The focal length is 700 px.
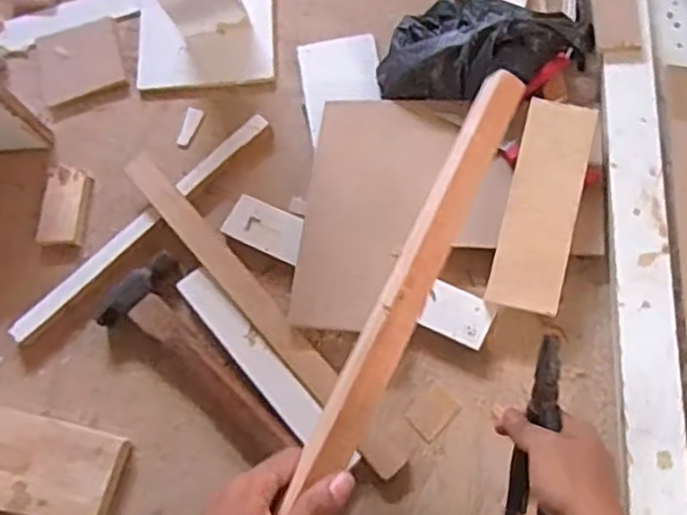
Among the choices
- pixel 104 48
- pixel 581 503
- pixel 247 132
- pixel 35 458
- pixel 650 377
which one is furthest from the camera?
pixel 104 48

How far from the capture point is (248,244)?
0.75m

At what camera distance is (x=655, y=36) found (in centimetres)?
70.9

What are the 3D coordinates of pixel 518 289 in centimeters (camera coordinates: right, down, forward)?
(17.2, 3.0, 66.6)

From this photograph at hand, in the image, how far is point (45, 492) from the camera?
2.324ft

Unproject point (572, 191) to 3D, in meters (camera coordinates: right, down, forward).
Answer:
(0.229, -0.066, 0.664)

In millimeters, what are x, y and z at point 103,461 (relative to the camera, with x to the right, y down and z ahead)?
(-216, 185, 716)

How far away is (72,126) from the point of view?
847mm

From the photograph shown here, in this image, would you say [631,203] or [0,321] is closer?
[631,203]

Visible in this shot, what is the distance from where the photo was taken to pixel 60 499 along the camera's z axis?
70.7cm

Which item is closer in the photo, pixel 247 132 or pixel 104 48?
pixel 247 132

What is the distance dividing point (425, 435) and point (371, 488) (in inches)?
2.63

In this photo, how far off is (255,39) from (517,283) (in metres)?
0.44

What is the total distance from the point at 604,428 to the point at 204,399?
379 mm

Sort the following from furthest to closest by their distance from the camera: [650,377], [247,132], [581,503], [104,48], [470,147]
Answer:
1. [104,48]
2. [247,132]
3. [650,377]
4. [470,147]
5. [581,503]

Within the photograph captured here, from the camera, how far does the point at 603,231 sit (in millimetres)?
676

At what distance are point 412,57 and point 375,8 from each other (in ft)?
0.43

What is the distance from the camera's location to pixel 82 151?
0.83 m

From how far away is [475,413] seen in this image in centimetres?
66.9

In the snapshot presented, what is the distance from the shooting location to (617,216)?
0.66 meters

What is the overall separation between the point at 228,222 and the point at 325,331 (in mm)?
162

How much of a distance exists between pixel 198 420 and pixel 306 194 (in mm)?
245
